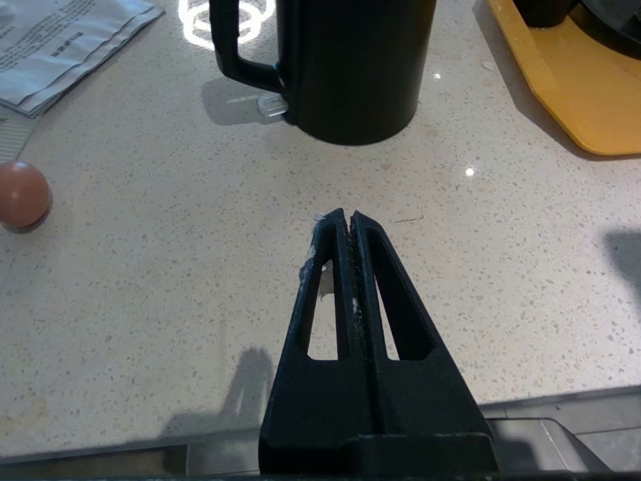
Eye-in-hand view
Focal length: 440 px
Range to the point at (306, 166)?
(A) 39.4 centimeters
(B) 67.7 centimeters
(A) 39.4 centimeters
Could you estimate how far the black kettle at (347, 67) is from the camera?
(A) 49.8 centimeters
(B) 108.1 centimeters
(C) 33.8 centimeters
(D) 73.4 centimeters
(C) 33.8 centimeters
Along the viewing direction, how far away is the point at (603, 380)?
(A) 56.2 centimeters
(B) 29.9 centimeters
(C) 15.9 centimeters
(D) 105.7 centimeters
(B) 29.9 centimeters
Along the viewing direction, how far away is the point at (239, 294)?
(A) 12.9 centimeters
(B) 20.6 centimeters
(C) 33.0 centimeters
(C) 33.0 centimeters
